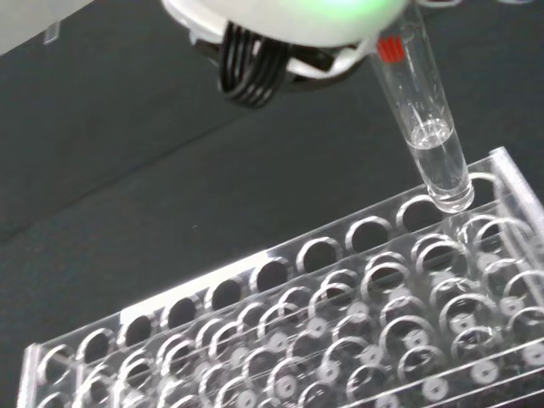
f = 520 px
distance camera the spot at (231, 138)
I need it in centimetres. 41.0 cm
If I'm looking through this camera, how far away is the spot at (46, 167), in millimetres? 492 mm
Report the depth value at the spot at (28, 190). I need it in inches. 19.0 in
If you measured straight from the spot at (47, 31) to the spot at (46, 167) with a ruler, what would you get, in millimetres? 263 mm
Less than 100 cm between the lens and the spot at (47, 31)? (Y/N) Y
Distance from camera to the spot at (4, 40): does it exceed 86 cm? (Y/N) N
